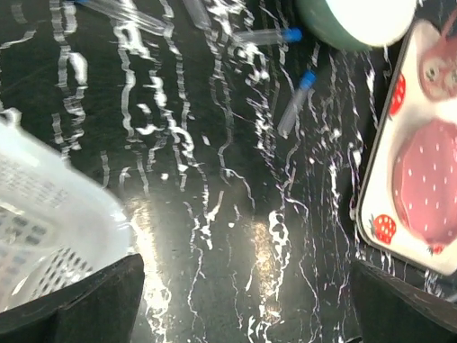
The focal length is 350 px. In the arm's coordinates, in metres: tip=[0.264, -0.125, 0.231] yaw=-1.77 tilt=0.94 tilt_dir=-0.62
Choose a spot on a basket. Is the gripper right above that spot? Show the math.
Basket: pixel (46, 229)
Going straight down, the gripper lands at: (136, 230)
Error right in the image ≈ -0.077 m
Error up in the image ≈ 0.004 m
Image right, in the arm's axes = (cos(yaw), sin(yaw)) = (cos(-1.77), sin(-1.77)) = (-0.198, -0.980)
Image up, in the arm's axes = (-sin(yaw), cos(yaw)) = (0.980, -0.198)
Move = error right * image right + error up * image up = -0.077 * (-0.198, -0.980) + 0.004 * (0.980, -0.198) = (0.019, 0.075) m
Target = tip + move = (0.264, -0.125) + (0.019, 0.075) = (0.283, -0.050) m
Distance to move = sqrt(0.019^2 + 0.075^2) = 0.077 m
Lined up (within 0.02 m)? 0.077 >= 0.02, so no
